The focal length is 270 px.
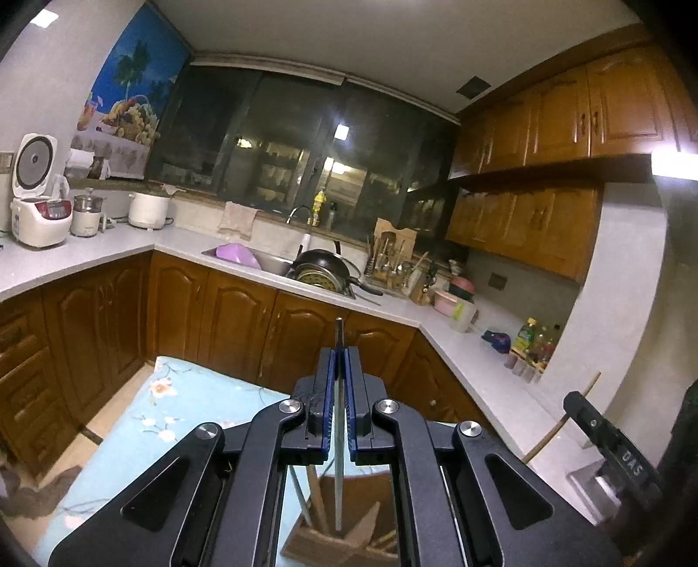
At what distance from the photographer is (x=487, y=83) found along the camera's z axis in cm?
108.9

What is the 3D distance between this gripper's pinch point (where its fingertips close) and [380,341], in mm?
1237

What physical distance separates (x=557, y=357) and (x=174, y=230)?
2.15 meters

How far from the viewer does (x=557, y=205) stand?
0.81 metres

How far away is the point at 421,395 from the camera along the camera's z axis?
106.2 centimetres

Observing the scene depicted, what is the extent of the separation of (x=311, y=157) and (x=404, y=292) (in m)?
1.14

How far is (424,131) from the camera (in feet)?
5.70

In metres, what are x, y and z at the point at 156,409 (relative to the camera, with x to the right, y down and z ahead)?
(-0.326, 0.223, 0.374)

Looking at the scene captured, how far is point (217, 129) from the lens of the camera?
1646mm

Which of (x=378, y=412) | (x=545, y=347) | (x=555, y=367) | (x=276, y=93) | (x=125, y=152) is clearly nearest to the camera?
(x=378, y=412)

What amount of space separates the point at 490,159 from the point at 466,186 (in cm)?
44.4

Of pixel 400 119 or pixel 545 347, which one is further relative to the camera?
pixel 400 119

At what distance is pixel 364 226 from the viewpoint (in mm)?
1860

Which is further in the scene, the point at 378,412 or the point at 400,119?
the point at 400,119

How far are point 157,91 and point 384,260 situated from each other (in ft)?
6.87

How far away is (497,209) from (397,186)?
789mm

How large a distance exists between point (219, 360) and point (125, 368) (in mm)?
559

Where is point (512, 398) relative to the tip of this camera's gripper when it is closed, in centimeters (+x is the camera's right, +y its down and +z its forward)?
(61.0, 35.1, 59.4)

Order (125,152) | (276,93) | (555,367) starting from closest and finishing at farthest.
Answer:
(555,367), (125,152), (276,93)

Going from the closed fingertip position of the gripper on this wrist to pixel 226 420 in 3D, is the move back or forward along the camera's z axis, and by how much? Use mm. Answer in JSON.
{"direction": "forward", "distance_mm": 299}

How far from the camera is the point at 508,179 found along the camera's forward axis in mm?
1151

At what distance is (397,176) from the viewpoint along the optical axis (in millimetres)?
1818

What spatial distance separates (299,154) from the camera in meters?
1.74

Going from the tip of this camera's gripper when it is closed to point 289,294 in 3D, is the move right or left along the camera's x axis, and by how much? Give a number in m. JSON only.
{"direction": "left", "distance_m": 0.213}

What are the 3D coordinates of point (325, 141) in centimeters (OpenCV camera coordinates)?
(-7.6, -104.5, 173.3)

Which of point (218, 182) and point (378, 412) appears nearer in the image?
point (378, 412)

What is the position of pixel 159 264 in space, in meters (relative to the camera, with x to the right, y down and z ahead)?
(-0.899, -0.116, 1.164)
